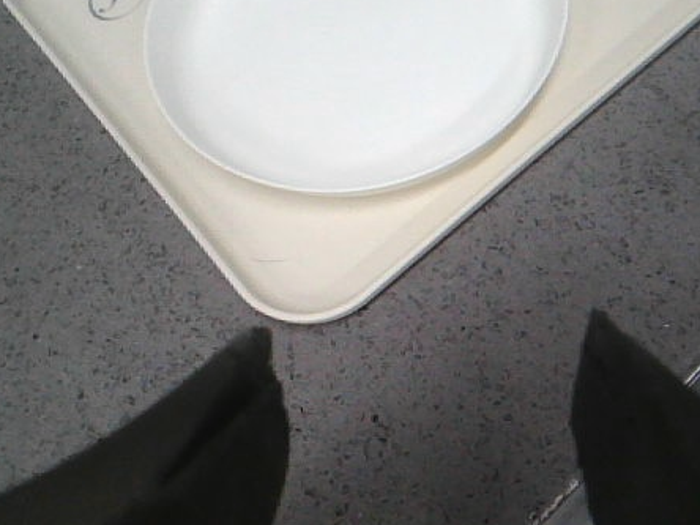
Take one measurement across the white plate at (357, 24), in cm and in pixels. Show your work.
Real size ≈ 18.0 cm
Opposite edges: (147, 28), (563, 28)
Size in pixels = 563 - 147 = 416 px
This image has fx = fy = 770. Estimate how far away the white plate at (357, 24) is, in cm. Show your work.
Distance from the camera = focal length · real size / size in pixels = 770 · 18.0 / 416 = 33.3 cm
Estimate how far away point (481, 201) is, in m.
0.303
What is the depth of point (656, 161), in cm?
30.7
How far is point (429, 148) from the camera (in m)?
0.316
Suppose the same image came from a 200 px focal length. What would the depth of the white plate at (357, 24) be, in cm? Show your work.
Distance from the camera = focal length · real size / size in pixels = 200 · 18.0 / 416 = 8.7 cm
